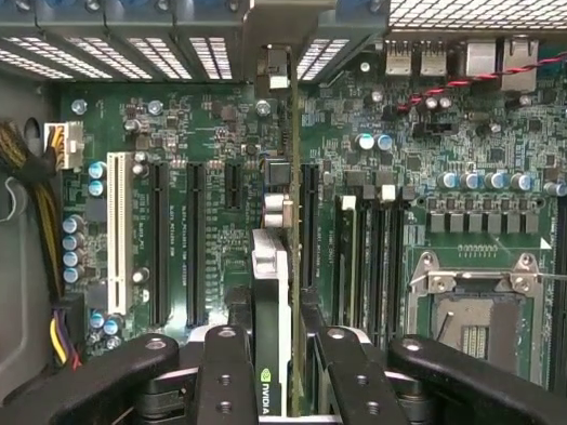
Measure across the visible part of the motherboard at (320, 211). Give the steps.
Physical span ≈ 27.3 cm
Edges: (63, 202), (556, 220)
Span in the image = √((556 - 63)² + (220 - 202)²) = 493 px
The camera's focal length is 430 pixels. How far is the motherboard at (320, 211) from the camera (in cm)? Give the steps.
Depth = focal length · physical span / span in the image = 430 · 27.3 / 493 = 23.8 cm
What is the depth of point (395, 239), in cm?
23.3
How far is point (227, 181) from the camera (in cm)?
22.8
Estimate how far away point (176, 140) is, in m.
0.23
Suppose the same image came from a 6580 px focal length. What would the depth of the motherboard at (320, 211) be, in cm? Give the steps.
Depth = focal length · physical span / span in the image = 6580 · 27.3 / 493 = 364.4 cm
